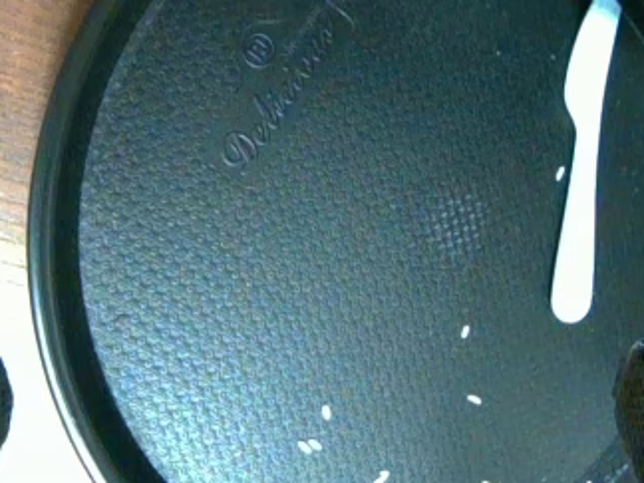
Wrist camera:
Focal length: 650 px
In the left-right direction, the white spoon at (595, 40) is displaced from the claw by 5.4 inches right.
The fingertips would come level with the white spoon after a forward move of 9.2 inches.
